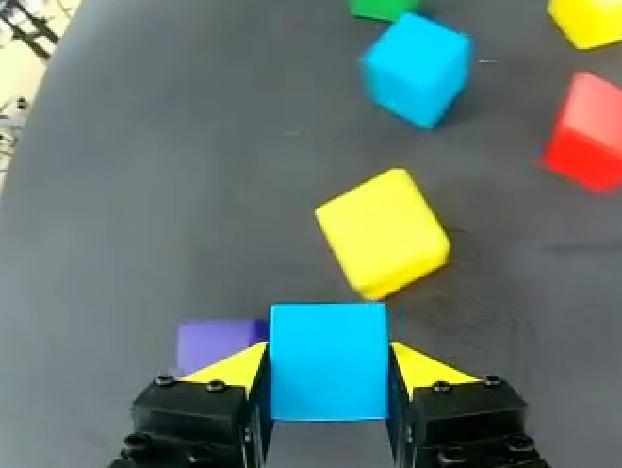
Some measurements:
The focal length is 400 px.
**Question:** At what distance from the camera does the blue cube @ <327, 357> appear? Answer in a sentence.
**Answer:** It's about 3.8 inches away.

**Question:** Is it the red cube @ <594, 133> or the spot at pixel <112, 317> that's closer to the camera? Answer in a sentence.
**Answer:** I'd say the red cube @ <594, 133>.

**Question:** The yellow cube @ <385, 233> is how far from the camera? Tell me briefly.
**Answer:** Maybe 4.7 inches.

